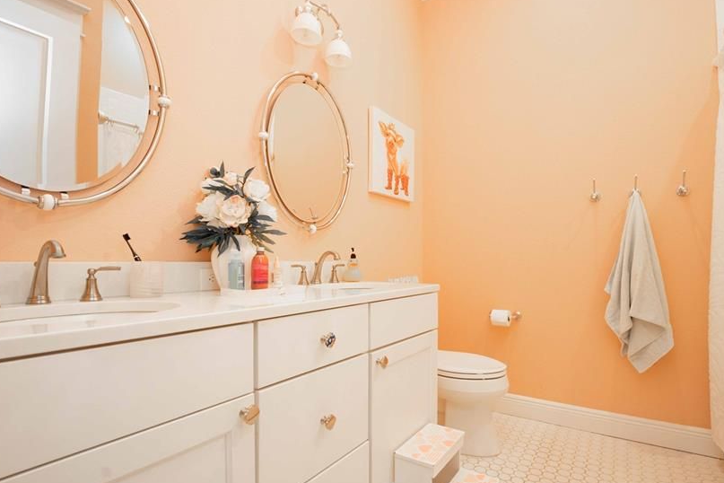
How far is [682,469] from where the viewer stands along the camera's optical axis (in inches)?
62.9

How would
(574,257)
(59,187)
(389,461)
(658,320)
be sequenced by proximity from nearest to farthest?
(59,187)
(389,461)
(658,320)
(574,257)

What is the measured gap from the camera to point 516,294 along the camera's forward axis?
227cm

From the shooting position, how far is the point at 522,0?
2.33 metres

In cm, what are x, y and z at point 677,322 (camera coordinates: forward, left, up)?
(180, -161, -41)

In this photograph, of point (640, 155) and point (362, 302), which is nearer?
point (362, 302)

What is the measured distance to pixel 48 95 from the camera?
1039 mm

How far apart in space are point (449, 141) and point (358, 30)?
911 millimetres

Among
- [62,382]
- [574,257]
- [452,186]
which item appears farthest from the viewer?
[452,186]

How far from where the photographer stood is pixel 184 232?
1.27 meters

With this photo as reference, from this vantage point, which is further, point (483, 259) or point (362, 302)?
point (483, 259)

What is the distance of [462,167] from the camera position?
252 centimetres

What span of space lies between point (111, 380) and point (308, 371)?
0.46 meters

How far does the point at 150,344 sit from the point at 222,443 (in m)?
0.27

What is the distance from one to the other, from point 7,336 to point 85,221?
1.96 feet

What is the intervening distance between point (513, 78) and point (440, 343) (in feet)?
5.81

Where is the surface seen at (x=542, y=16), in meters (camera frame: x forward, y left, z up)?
(2.26, -1.09, 1.34)

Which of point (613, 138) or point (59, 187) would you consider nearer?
point (59, 187)

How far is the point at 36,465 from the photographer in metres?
0.56

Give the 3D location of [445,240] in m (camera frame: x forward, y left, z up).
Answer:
(2.57, -0.58, 0.01)

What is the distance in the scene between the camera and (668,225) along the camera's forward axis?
1.84 metres

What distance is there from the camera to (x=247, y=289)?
3.89ft

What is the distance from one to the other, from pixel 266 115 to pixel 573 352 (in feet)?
6.64
